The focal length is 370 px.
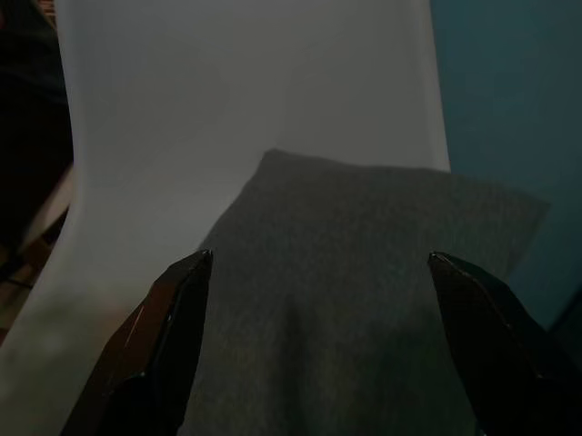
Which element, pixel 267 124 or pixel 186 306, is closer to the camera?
pixel 186 306

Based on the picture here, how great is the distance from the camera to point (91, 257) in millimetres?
416

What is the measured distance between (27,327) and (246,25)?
1.236 ft

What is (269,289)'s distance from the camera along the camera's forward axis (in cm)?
23.5

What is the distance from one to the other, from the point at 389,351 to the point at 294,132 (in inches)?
10.79

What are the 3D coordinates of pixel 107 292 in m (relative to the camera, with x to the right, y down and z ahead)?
(-0.193, 0.084, 0.387)

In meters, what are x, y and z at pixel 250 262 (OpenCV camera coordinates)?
(-0.028, 0.034, 0.253)

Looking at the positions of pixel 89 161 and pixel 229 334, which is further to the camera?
pixel 89 161

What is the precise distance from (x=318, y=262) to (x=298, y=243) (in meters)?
0.02

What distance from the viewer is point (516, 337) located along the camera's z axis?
0.07 meters

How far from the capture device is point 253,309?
0.745ft

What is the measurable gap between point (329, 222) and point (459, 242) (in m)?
0.09

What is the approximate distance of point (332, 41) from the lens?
36.8cm

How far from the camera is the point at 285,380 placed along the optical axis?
0.20 m

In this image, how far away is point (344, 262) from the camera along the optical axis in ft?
0.79

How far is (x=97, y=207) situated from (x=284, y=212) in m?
0.27

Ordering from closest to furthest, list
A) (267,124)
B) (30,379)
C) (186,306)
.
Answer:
(186,306) < (30,379) < (267,124)

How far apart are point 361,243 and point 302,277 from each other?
46mm

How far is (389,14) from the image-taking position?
0.35 m

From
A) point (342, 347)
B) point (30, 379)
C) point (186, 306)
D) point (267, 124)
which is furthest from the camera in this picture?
point (267, 124)

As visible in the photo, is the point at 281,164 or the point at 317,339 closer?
the point at 317,339

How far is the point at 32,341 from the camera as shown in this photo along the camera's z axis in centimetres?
35.7

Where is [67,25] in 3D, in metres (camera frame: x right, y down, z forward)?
(-0.220, -0.185, 0.362)
